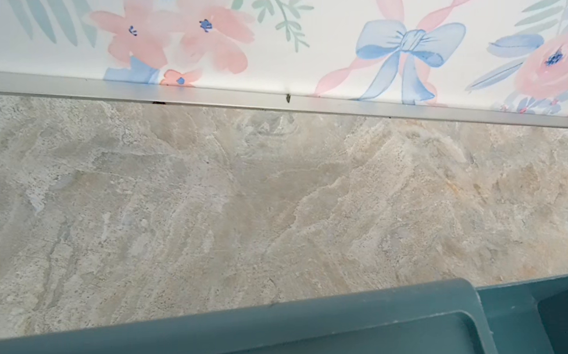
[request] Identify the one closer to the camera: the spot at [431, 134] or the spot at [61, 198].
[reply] The spot at [61, 198].
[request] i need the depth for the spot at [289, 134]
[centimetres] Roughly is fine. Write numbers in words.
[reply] Forty-five centimetres.
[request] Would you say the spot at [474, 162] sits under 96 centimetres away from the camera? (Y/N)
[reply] Y.
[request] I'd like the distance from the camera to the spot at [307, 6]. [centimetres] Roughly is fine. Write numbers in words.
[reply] Forty-two centimetres.
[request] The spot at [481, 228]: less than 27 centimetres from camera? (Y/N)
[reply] N.
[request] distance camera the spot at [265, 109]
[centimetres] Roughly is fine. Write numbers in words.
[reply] Forty-six centimetres.
